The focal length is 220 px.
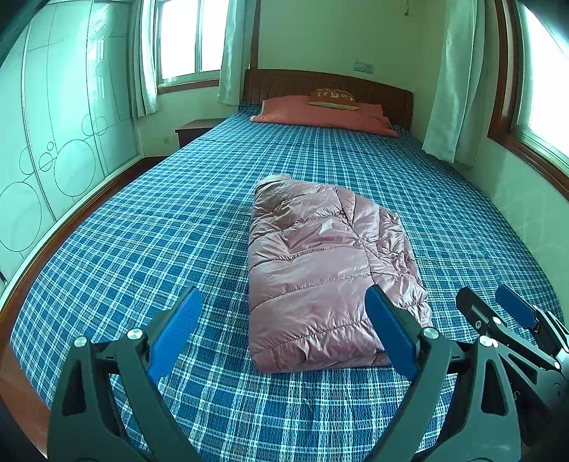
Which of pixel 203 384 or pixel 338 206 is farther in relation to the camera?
pixel 338 206

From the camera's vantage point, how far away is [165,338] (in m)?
0.074

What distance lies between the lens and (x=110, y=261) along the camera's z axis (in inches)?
13.27

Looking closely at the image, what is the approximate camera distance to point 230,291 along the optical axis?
1.071 feet

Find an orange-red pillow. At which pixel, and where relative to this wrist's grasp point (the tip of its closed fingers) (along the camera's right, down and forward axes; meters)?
(320, 116), offset (0.234, -0.742, 1.067)

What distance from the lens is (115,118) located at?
4.545 feet

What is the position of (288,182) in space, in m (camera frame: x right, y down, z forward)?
(0.010, -0.087, 0.388)

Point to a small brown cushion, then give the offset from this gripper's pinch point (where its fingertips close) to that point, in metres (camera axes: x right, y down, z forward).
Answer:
[333, 98], offset (0.347, -0.950, 1.147)

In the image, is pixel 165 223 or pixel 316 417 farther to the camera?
pixel 165 223

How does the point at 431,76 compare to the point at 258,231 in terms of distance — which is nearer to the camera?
the point at 258,231

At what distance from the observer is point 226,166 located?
669 mm

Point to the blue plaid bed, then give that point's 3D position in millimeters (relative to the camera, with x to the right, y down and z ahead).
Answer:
(142, 249), at (-277, 35, 371)

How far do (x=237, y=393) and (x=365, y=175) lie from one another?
687 mm

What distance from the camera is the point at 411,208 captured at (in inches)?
21.53

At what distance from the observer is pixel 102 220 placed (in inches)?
16.90

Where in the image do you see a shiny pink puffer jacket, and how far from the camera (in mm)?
(320, 270), 263 mm

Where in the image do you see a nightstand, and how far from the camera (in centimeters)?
[196, 130], 139.5 centimeters

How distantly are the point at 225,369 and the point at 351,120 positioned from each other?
1390 mm

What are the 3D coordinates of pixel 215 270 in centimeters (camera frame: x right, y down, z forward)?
(-11.2, 6.6, 35.3)

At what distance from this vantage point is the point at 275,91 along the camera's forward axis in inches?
56.61

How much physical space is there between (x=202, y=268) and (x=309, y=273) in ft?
0.634

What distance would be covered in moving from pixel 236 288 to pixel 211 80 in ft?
5.837
